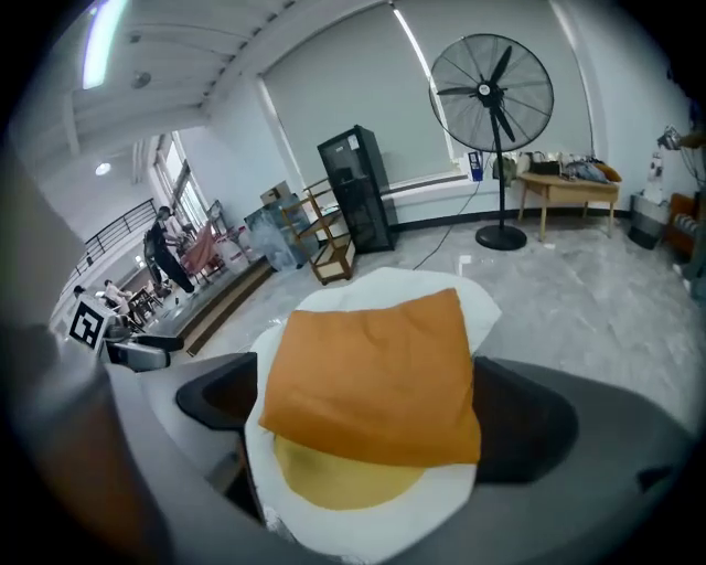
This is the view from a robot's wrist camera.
[request] Please tell me the depth of the spot at (310,173) as seen from the camera. Answer in m. A rough figure will do. Tell me briefly.
[reply] I'd say 1.9m.
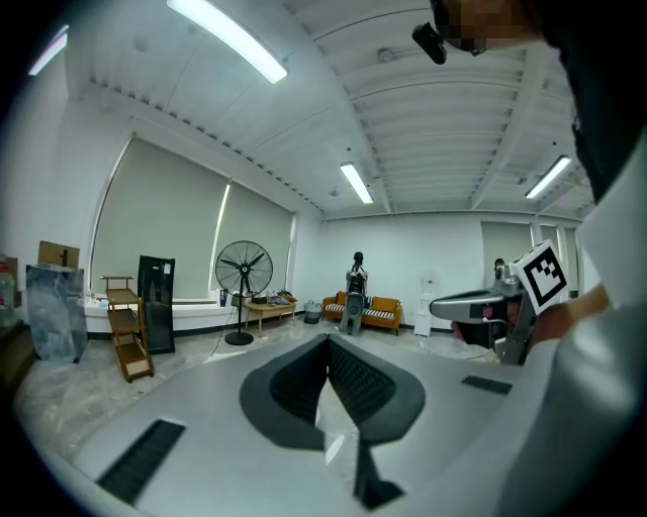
[request] Please tell me the depth of the spot at (289,331) as seen from the camera. Answer in m. A rough figure will do. Tell me briefly.
[reply] I'd say 2.5m.
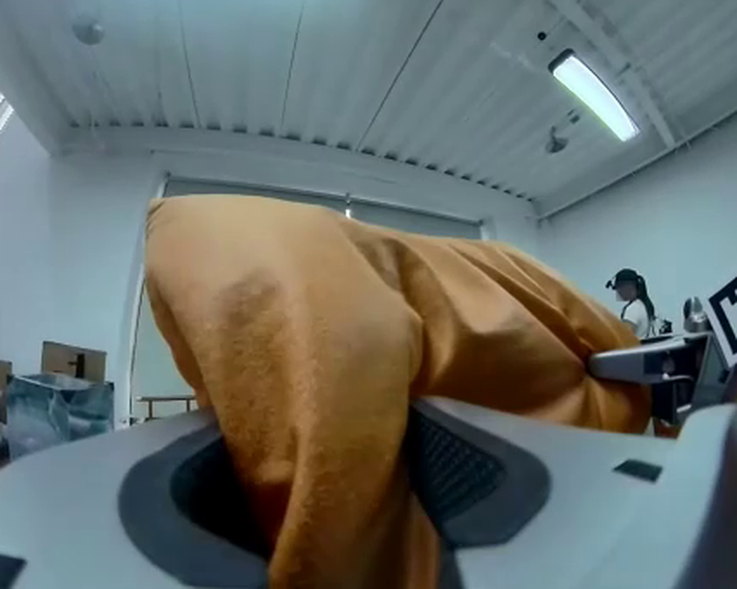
[request] Please tell me the depth of the spot at (296,155) as seen from the camera. Answer in m. A rough figure will do. Tell me briefly.
[reply] I'd say 2.0m.
